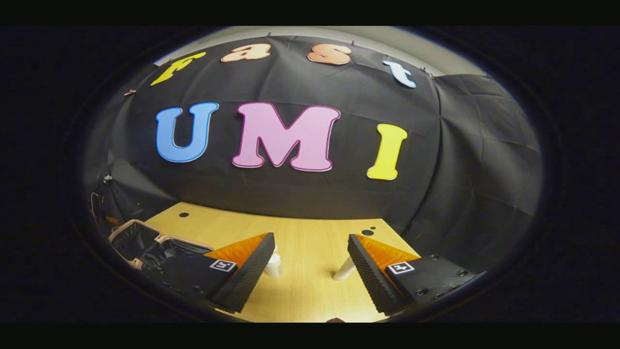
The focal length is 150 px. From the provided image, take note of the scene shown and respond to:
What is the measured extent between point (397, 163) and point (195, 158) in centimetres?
95.4

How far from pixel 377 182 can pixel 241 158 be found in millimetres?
611

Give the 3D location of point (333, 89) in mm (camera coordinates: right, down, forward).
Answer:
(92, -434, 450)

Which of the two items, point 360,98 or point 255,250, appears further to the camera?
point 360,98

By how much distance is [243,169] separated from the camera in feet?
1.820

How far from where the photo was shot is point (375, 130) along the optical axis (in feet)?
1.758

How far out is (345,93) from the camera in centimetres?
45.9

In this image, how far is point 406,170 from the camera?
0.634 m

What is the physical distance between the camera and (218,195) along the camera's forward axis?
0.598m

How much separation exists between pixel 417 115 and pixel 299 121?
633mm

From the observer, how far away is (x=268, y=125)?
485 millimetres

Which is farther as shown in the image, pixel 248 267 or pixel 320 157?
pixel 320 157

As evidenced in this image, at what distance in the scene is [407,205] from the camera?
746 millimetres

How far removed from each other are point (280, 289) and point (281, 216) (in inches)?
17.05

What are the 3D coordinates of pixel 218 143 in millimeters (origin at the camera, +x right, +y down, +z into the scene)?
(-378, -200, 484)

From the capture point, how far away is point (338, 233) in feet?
2.063

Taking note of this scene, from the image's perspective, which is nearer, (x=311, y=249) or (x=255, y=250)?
(x=255, y=250)
